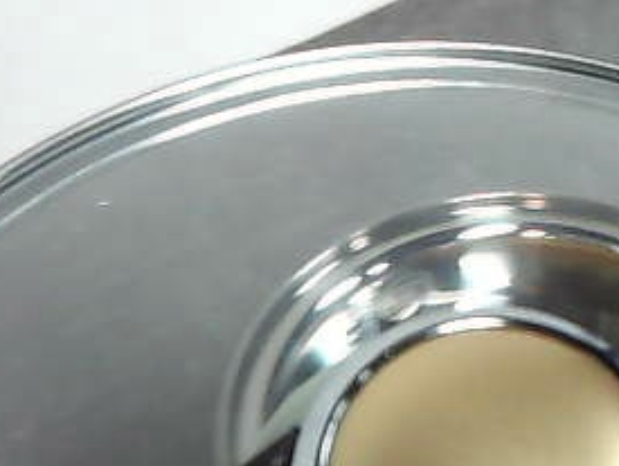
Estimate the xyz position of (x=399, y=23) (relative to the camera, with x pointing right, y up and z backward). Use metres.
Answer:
(0.074, 0.173, -0.846)

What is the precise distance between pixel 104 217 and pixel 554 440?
0.412 feet

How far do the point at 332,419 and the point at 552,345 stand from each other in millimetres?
25

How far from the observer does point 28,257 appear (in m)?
0.206

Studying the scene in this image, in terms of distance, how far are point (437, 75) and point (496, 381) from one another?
11.5 centimetres

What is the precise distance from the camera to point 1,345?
20.6cm

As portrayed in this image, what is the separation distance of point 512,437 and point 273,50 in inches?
29.34

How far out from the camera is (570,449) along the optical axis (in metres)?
0.102

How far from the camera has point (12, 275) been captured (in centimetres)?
20.5

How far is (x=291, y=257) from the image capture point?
0.206 m

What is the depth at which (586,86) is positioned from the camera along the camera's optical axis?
0.208 metres

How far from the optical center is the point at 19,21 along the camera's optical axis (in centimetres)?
69.7

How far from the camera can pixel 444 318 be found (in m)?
0.115

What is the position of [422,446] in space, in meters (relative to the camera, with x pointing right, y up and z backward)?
(0.011, -0.022, -0.105)

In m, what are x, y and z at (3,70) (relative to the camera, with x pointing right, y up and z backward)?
(-0.194, 0.104, -0.710)

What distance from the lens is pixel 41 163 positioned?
0.204 meters
